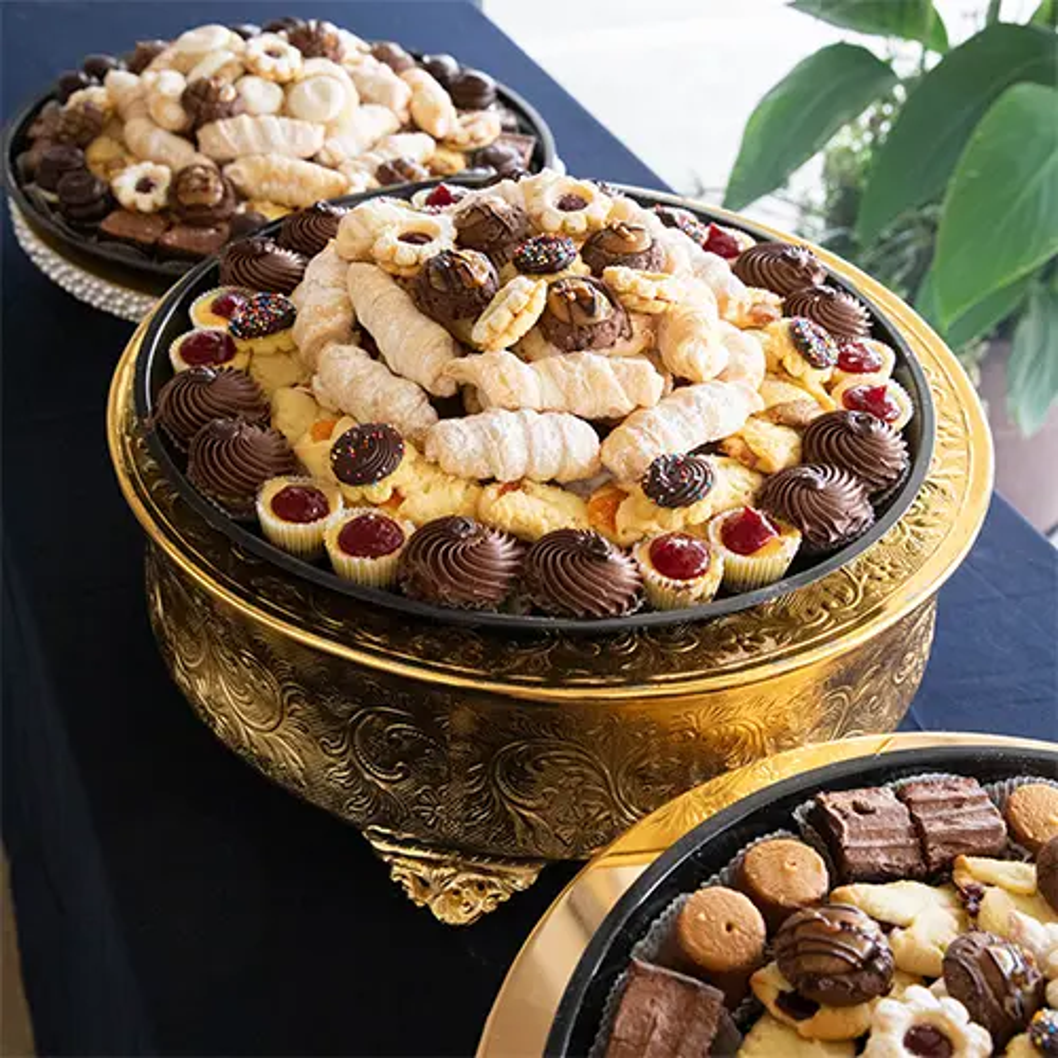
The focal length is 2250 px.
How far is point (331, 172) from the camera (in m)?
1.44
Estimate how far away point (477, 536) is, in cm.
105.0
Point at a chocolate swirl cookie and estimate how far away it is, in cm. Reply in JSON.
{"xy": [460, 563], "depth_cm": 103.9}
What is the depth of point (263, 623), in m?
1.04
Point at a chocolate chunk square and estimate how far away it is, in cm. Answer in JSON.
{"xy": [868, 834], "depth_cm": 94.7}
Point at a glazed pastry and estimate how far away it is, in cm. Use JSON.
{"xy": [561, 384], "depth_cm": 110.1}
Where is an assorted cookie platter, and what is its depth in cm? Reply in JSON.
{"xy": [536, 407], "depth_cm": 109.5}
